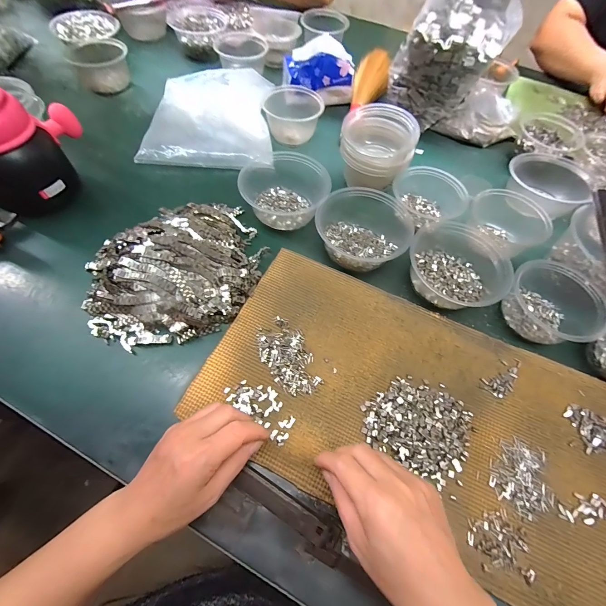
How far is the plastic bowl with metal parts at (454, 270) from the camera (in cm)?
41.8
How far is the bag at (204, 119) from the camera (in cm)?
56.6
